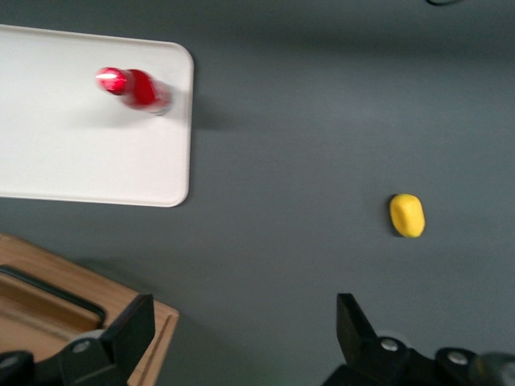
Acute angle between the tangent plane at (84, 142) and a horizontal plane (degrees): 0 deg
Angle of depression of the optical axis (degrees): 79 deg
